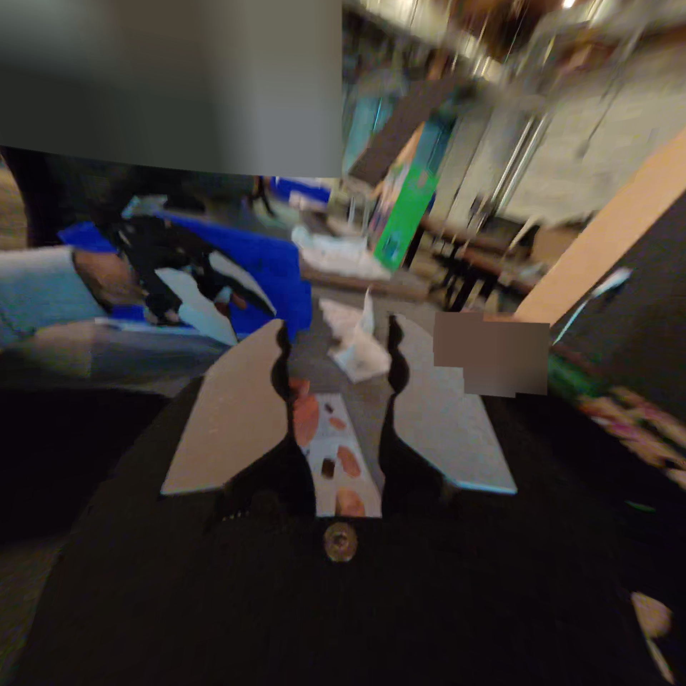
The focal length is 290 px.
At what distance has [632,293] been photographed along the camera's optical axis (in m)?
0.23

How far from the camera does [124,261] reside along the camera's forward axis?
275 mm

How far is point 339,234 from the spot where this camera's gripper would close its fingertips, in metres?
1.03

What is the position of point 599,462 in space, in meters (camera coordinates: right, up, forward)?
(0.119, -0.056, 0.133)

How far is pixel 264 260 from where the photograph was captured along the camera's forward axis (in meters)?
0.57

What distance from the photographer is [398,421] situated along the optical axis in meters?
0.08

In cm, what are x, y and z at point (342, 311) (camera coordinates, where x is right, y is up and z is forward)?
(-0.2, 6.4, 57.4)

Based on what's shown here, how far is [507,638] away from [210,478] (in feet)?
0.19

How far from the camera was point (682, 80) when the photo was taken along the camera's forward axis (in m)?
3.33

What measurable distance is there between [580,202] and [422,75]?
332.6cm

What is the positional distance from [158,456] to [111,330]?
1.319ft

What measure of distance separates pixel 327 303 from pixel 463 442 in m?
0.52

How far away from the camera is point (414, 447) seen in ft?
0.23

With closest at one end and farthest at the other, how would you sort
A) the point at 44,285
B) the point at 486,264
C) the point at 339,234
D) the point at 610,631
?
the point at 610,631 → the point at 44,285 → the point at 339,234 → the point at 486,264

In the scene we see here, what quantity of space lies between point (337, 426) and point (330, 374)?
98mm

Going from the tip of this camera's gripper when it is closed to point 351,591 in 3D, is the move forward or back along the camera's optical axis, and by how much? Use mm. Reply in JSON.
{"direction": "back", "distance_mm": 99}

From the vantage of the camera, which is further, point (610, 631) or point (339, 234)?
point (339, 234)

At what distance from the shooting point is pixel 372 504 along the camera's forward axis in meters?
0.27

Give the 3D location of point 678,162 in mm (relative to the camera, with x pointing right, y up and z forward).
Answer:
(267, 144, 229)

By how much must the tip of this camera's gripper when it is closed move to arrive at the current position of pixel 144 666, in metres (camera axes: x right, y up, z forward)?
(-0.025, -0.052, -0.106)

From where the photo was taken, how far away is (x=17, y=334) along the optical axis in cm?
28.0

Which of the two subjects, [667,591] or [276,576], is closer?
[276,576]

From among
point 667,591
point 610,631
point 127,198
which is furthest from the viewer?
point 127,198

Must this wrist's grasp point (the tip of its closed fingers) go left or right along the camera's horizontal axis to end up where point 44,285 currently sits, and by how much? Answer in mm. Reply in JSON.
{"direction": "left", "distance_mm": 276}

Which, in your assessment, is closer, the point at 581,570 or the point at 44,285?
the point at 581,570

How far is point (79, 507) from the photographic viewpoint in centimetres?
19.9

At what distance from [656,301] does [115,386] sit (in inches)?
19.23
